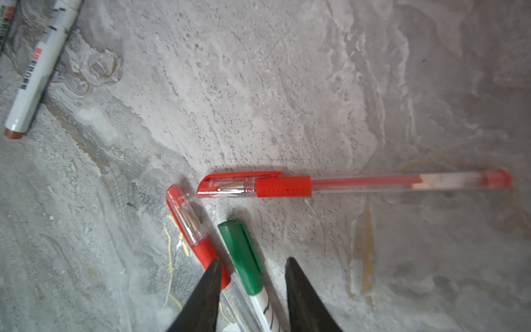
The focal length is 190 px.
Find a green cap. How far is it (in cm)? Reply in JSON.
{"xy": [235, 233], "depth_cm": 10.7}
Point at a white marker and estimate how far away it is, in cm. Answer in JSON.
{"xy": [48, 47], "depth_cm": 12.3}
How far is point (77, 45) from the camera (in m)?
0.128
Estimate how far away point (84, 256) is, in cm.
14.3
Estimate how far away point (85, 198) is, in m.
0.138
